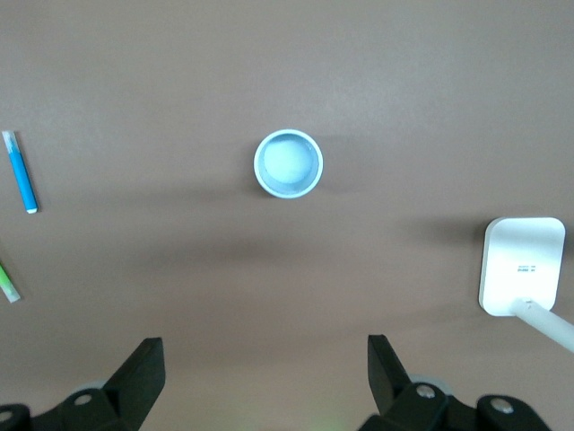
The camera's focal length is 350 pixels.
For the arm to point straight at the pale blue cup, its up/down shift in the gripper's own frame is 98 mm up.
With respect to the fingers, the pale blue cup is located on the right.
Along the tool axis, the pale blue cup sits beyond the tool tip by 392 mm.
